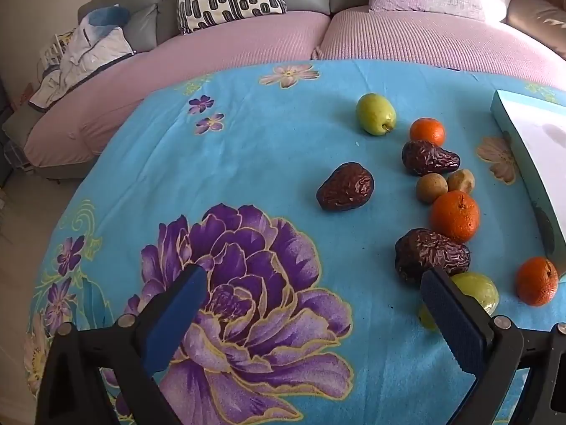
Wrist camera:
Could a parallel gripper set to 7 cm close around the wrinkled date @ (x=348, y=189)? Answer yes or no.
yes

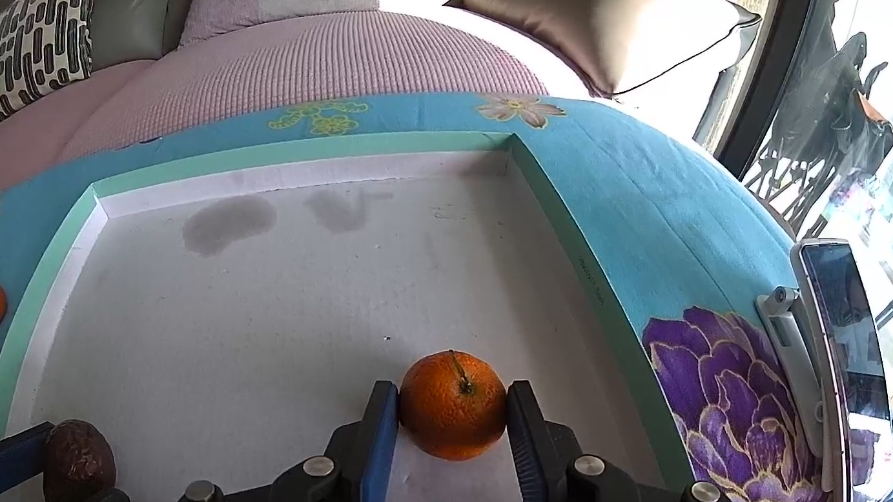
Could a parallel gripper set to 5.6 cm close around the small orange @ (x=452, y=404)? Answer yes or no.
yes

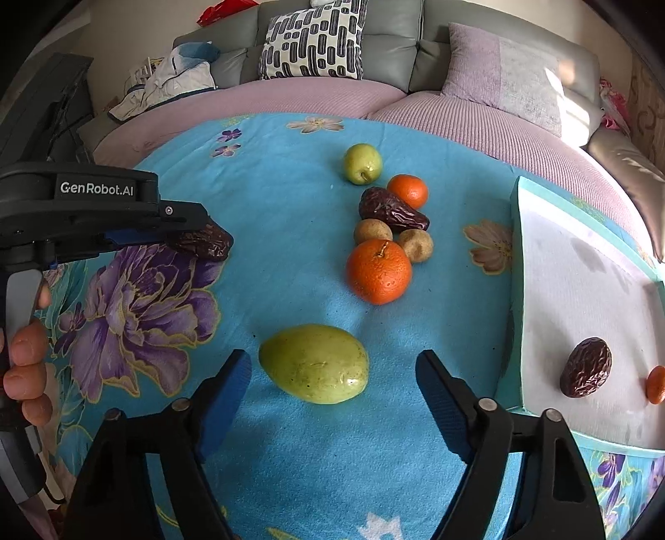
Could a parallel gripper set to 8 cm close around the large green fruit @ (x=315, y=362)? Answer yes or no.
yes

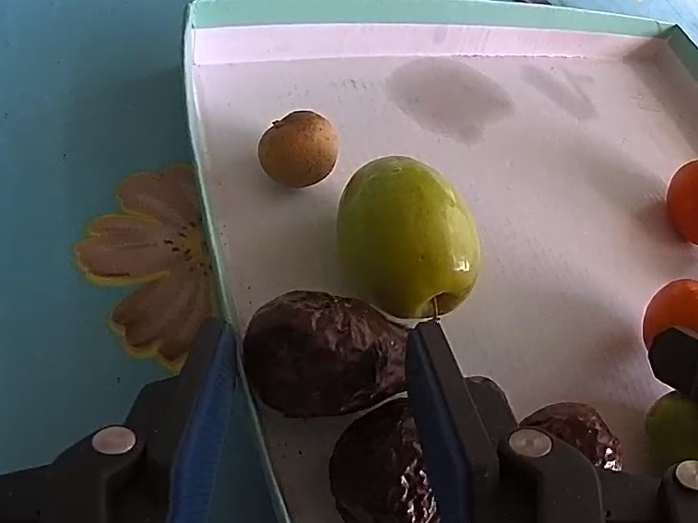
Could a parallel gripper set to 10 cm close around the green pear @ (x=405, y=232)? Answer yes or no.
yes

